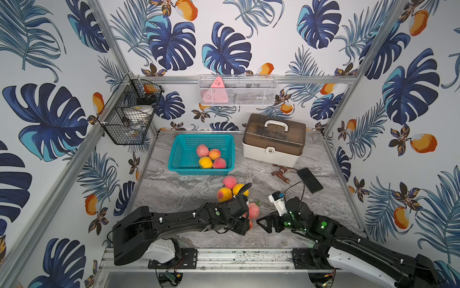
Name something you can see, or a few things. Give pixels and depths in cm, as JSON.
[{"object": "brown white storage box", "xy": [279, 140], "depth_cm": 91.5}, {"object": "white bowl in wire basket", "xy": [137, 113], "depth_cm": 81.1}, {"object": "pink triangle object", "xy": [217, 93], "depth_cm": 90.9}, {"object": "black phone", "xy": [312, 183], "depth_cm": 98.2}, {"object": "aluminium base rail", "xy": [186, 260], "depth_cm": 75.5}]
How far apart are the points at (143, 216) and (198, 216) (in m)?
0.156
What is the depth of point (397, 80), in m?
0.729
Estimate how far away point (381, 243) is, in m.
0.793
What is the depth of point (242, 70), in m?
0.935
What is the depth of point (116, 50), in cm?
82.1
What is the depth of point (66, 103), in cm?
59.3
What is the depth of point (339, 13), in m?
0.741
